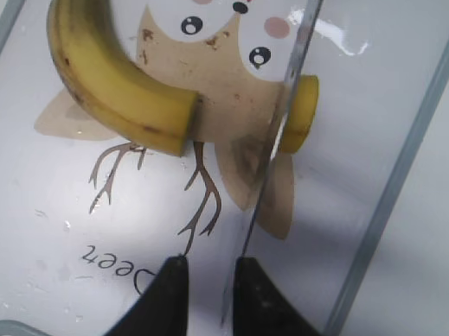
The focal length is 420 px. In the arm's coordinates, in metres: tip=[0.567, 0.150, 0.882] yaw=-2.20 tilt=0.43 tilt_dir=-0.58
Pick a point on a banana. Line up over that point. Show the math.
Banana: pixel (118, 82)
Where the gripper would land: (212, 252)
Offset right in the image ≈ -0.042 m
Offset up in the image ≈ 0.080 m
Image right, in the arm's axes = (cos(yaw), sin(yaw)) = (cos(-2.20), sin(-2.20)) = (-0.589, -0.808)
Image up, in the arm's axes = (-sin(yaw), cos(yaw)) = (0.808, -0.589)
Move = offset right × image right + offset up × image up = -0.042 × (-0.589, -0.808) + 0.080 × (0.808, -0.589) = (0.089, -0.013) m
Goal = tip + move = (0.567, 0.150) + (0.089, -0.013) = (0.656, 0.137) m
Length of the move = √(0.089² + (-0.013)²) = 0.090 m
Lined up before the move (within 0.02 m)? 0.090 ≥ 0.02, so no
